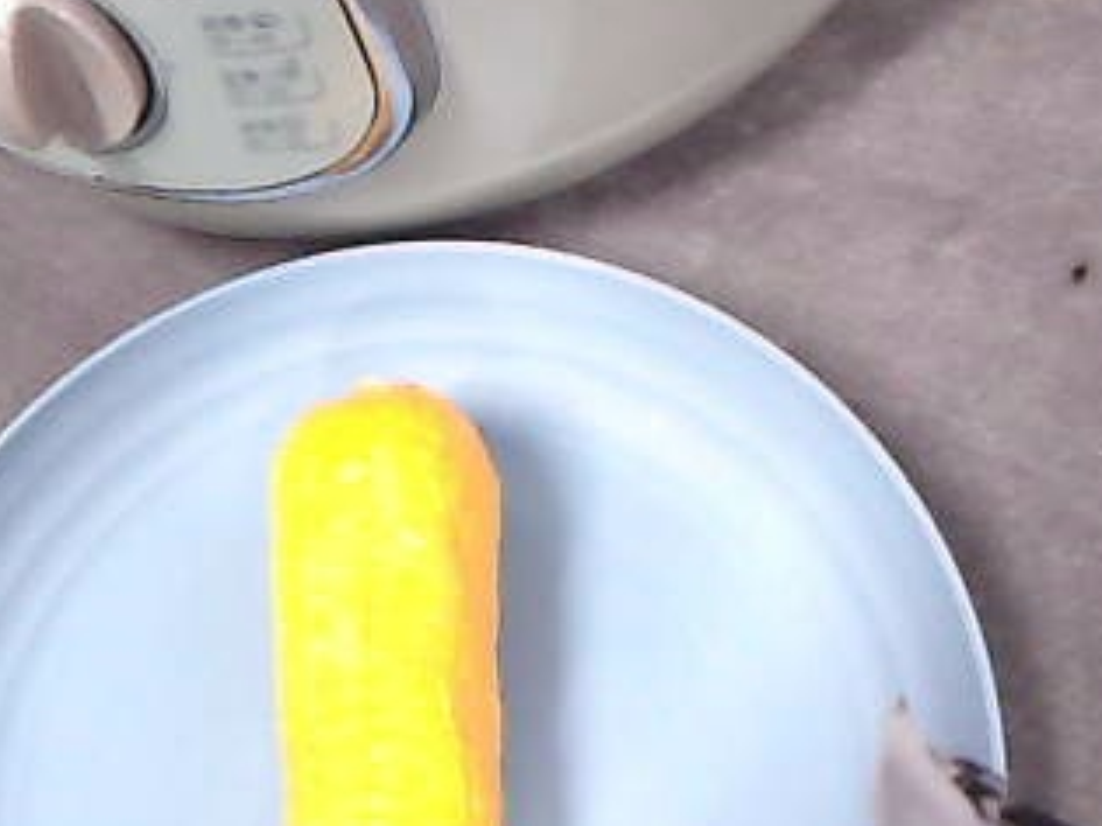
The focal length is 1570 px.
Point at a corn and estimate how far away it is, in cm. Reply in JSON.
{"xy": [390, 498], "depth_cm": 26.2}
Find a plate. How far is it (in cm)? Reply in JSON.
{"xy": [729, 579], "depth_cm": 28.4}
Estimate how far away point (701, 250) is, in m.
0.321
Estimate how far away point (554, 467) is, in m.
0.303
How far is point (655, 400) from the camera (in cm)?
29.7
